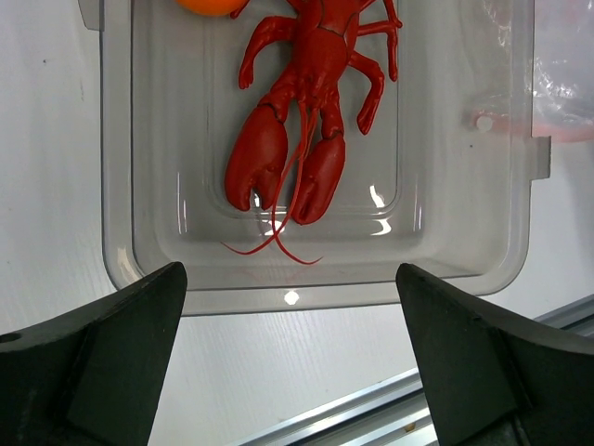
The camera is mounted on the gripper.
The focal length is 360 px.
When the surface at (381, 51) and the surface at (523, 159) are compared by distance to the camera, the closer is the surface at (523, 159).
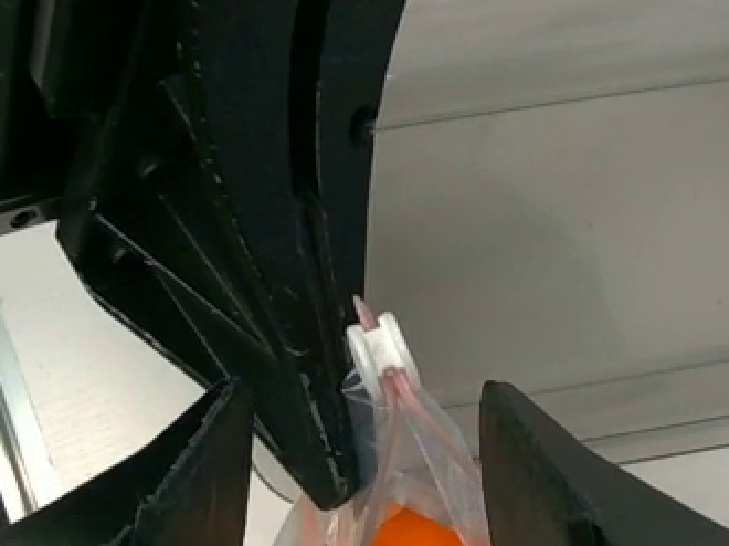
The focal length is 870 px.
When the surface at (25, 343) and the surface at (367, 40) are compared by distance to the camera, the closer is the surface at (367, 40).
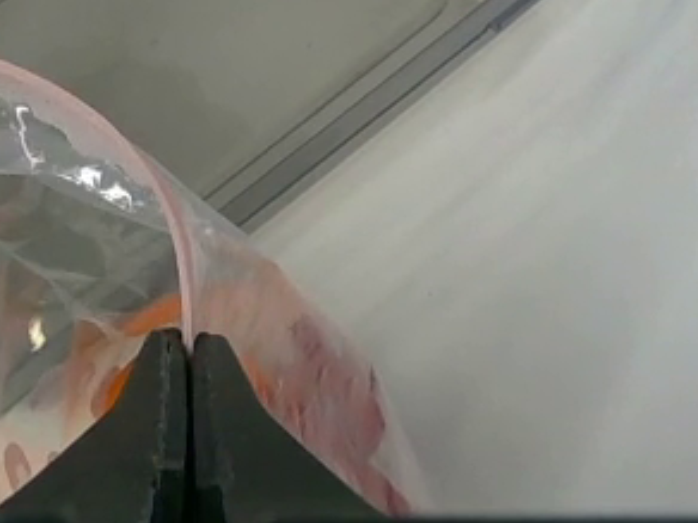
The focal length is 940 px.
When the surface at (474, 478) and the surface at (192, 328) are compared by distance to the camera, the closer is the surface at (192, 328).
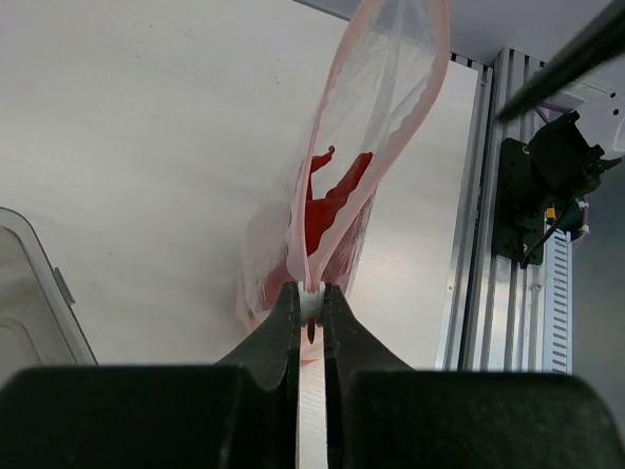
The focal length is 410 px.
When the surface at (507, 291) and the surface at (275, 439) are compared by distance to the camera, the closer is the surface at (275, 439).
